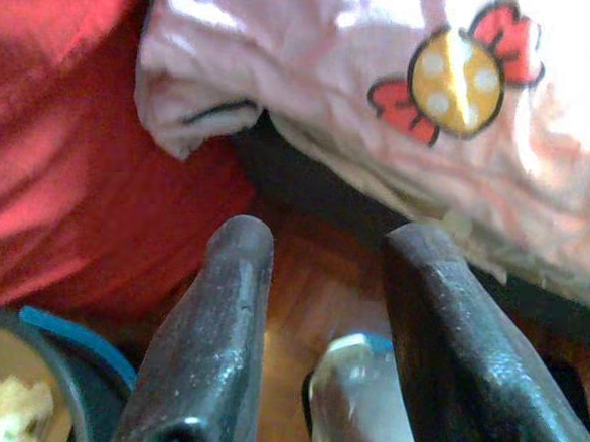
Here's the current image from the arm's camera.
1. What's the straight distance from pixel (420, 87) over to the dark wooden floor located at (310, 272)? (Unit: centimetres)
43.3
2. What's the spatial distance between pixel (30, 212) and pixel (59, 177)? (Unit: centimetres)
3.8
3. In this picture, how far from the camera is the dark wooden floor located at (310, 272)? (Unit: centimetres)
66.1
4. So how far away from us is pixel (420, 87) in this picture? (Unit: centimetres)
26.9
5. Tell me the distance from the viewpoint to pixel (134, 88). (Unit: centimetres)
39.6
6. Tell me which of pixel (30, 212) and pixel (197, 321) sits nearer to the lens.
pixel (197, 321)
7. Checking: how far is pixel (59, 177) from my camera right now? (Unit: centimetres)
35.1
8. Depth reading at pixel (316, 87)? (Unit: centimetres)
30.2
